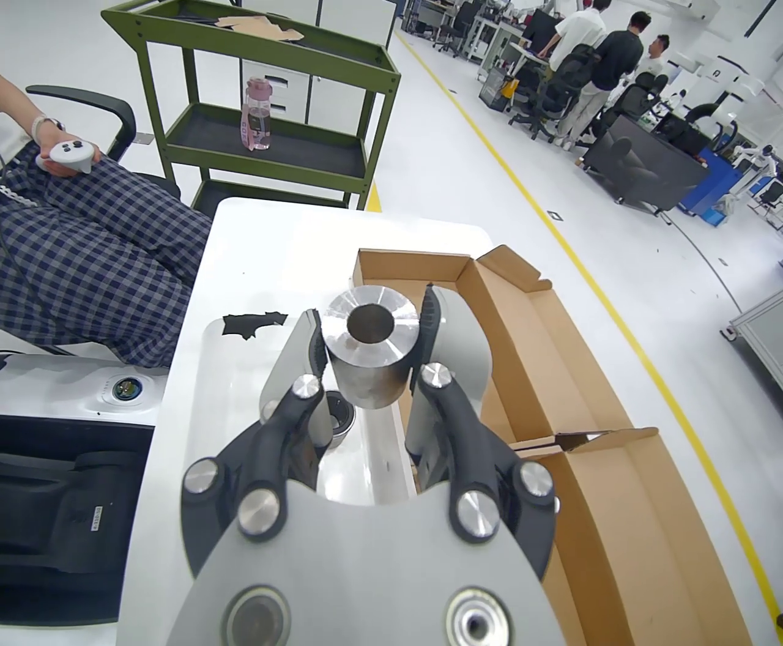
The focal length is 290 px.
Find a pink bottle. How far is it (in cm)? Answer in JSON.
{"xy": [257, 114], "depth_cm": 95.4}
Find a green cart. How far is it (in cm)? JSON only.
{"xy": [257, 53], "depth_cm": 66.5}
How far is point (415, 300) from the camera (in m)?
0.512
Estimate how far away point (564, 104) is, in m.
2.878
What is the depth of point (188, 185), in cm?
132.2
